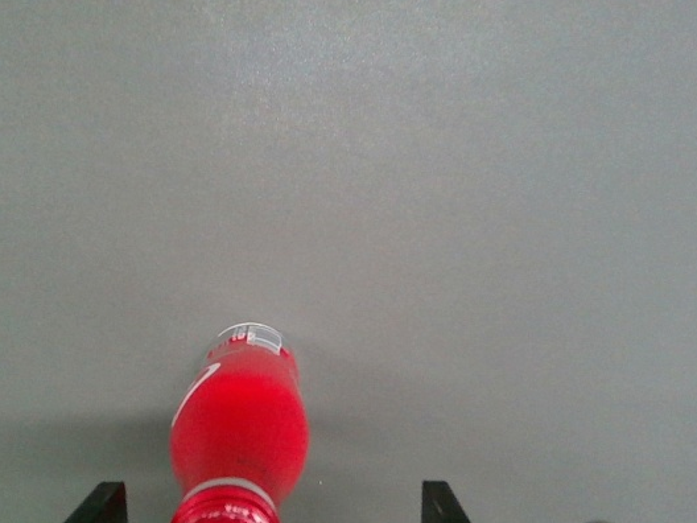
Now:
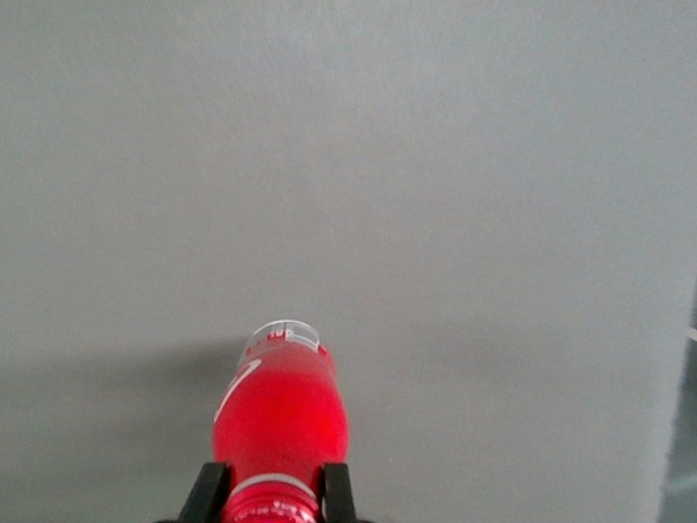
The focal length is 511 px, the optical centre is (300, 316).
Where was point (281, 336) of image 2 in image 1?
moved
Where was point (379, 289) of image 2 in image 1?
[311, 188]
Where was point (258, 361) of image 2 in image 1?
moved
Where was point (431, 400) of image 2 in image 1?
[391, 381]
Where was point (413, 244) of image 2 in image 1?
[368, 119]
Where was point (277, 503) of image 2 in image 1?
moved
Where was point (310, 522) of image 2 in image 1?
moved
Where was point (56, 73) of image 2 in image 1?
out of view
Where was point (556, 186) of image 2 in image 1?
[597, 46]
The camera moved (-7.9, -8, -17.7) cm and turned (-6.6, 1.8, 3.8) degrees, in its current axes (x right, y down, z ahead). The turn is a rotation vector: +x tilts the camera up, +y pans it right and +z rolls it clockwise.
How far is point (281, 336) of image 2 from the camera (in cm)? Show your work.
In image 1: it moved, so can't triangulate
Depth ≈ 26.4 cm
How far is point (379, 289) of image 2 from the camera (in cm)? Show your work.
In image 1: (311, 188)
Lens distortion: small
Corrected for the turn = (311, 188) rotated by (6.6, -1.8, -3.8) degrees = (284, 123)
Shift in y = 123 − 289 = -166 px
Pixels from centre = 123 − 316 = -193 px
Depth = (focal length × move down − pixels from centre × move ahead) ÷ shift = (511 × (-8) − (-193) × (-17.7)) ÷ (-166) = (-4088 − 3416.1) ÷ (-166) = -7504.1 ÷ (-166) = 45.2 cm
